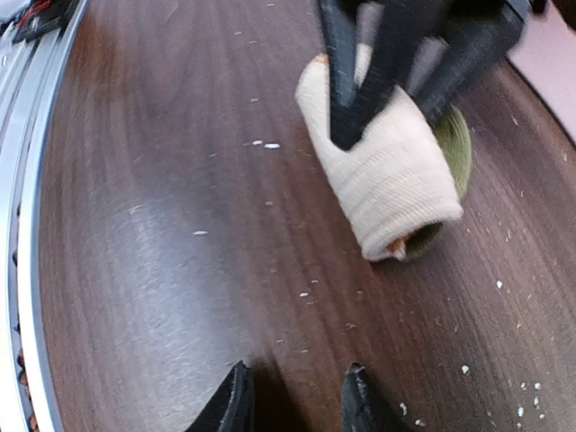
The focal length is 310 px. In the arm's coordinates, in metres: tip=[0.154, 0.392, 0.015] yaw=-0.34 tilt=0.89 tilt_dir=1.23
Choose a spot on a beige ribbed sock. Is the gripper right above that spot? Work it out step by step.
Beige ribbed sock: pixel (392, 182)
Spot straight below the gripper: (297, 376)
Offset right in the picture ≈ 0.031 m
Offset up in the picture ≈ 0.057 m
Picture right, in the arm's axes = (cos(yaw), sin(yaw)) = (cos(-0.34), sin(-0.34)) = (0.943, -0.333)
Picture up, in the arm's axes = (-sin(yaw), cos(yaw)) = (0.333, 0.943)
Move = offset right × picture right + offset up × picture up = 0.031 × (0.943, -0.333) + 0.057 × (0.333, 0.943) = (0.048, 0.043) m
Target = tip + move = (0.154, 0.392) + (0.048, 0.043) = (0.202, 0.435) m
Distance to move = √(0.048² + 0.043²) = 0.064 m
Lined up (within 0.02 m)? 0.064 ≥ 0.02, so no
